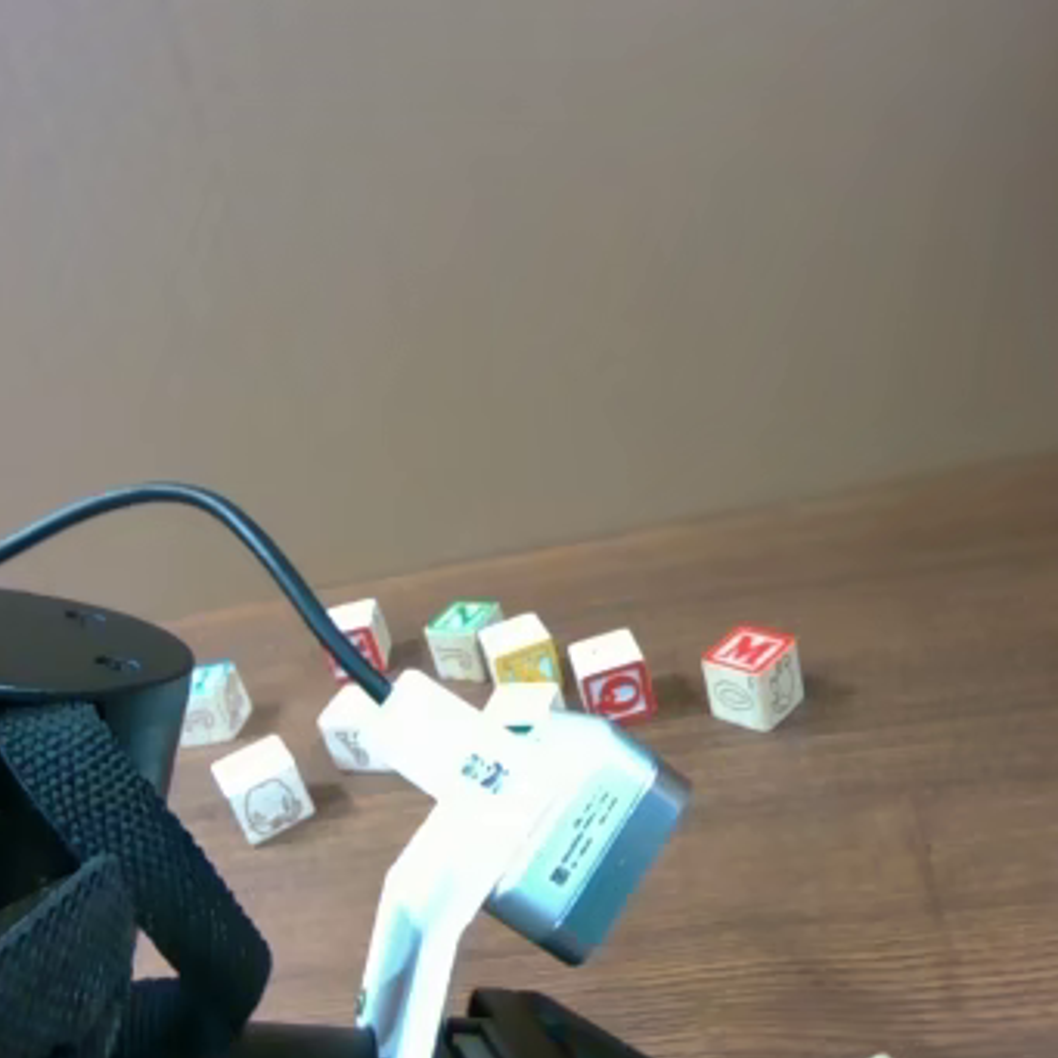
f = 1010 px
the cat cube located at 755,681 breadth ... 0.04 m
measured depth of the cat cube located at 755,681 ... 0.42 m
